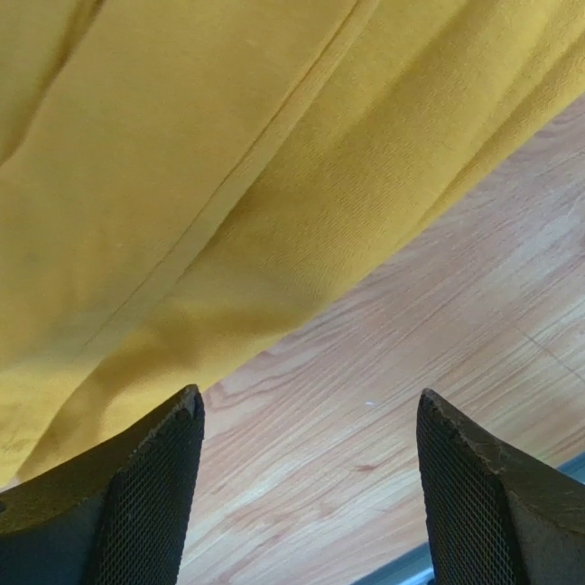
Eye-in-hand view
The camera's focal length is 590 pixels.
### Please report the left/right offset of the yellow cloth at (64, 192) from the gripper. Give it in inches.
2.1 inches to the left

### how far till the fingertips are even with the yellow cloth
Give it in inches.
0.8 inches

